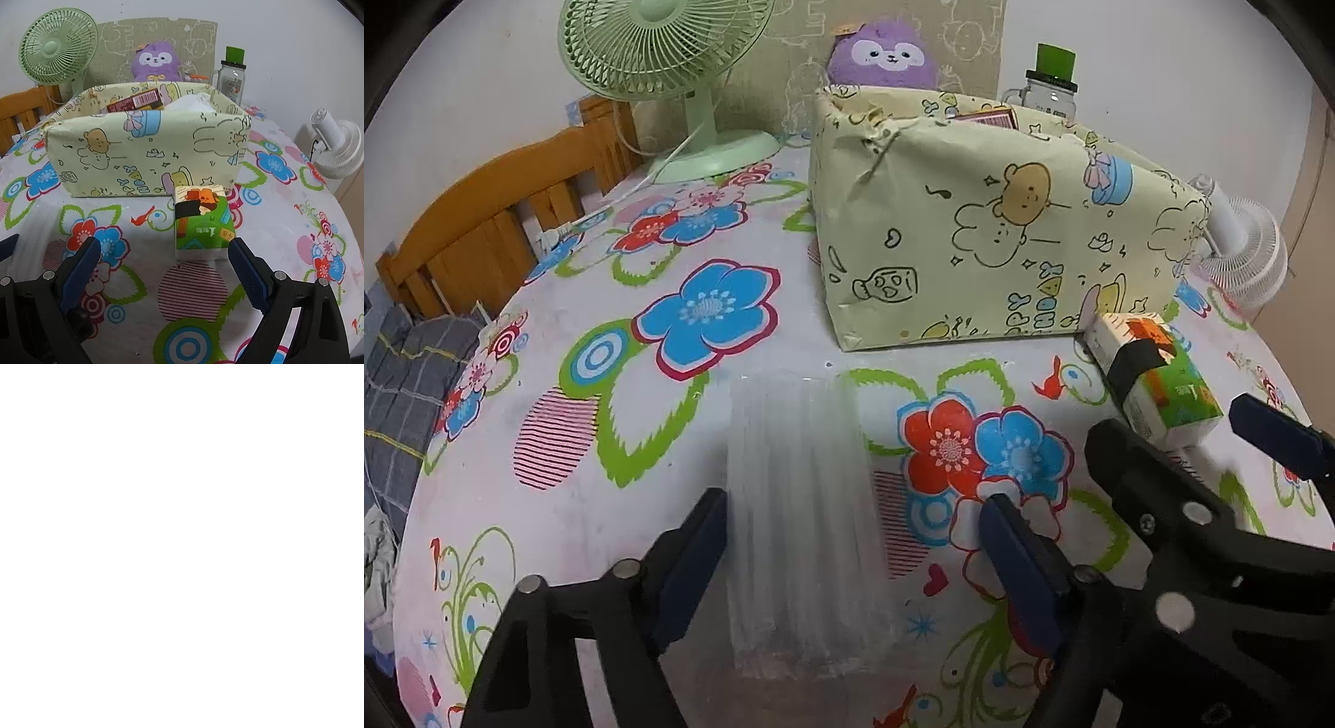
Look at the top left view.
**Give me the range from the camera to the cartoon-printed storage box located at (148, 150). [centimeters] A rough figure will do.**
Around 14 centimeters.

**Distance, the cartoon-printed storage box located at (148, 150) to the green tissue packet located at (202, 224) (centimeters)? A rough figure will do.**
~8 centimeters

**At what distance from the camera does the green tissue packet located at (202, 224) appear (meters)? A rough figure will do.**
Its depth is about 0.14 meters.

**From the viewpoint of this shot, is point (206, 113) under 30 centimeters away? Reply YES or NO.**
YES

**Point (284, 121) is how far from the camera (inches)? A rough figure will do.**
That's 24 inches.

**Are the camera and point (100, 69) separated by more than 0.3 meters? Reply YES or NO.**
YES

